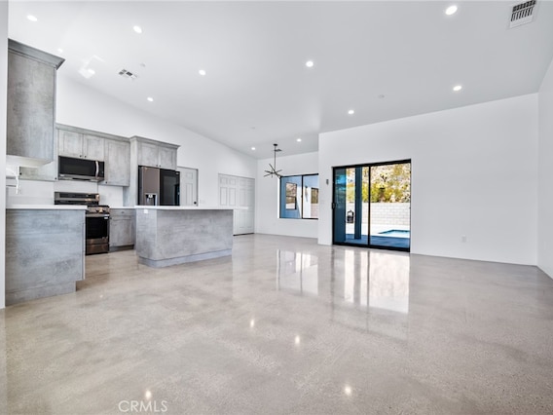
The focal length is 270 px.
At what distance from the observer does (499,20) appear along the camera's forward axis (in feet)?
11.6

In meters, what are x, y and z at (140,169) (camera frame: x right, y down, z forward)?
(-3.28, -0.92, 6.40)

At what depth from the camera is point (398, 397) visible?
1.40m

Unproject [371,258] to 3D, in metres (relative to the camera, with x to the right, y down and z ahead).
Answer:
(1.86, 1.01, 5.50)

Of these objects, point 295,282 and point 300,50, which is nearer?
point 295,282

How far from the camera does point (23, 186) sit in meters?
5.11

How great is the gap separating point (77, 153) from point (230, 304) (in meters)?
5.21

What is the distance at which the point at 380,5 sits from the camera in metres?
3.36

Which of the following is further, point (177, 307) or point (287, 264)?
point (287, 264)

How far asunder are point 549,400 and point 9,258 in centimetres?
410

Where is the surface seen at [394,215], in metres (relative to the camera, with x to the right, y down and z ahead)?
(3.43, 0.24, 8.13)

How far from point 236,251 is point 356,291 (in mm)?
3300

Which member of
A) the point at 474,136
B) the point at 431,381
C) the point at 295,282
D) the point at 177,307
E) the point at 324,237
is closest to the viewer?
the point at 431,381

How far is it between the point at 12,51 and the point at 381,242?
7913 mm

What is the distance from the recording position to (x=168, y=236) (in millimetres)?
4386

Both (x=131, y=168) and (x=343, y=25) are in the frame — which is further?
(x=131, y=168)

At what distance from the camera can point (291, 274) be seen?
401 cm

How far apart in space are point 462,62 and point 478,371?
4.46 m

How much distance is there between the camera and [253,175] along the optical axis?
1042 cm

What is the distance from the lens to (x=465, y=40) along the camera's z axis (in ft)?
12.6

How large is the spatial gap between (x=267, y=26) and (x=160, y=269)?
12.7ft

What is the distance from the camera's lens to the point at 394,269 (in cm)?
455

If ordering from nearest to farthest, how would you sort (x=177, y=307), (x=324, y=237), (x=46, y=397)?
(x=46, y=397)
(x=177, y=307)
(x=324, y=237)
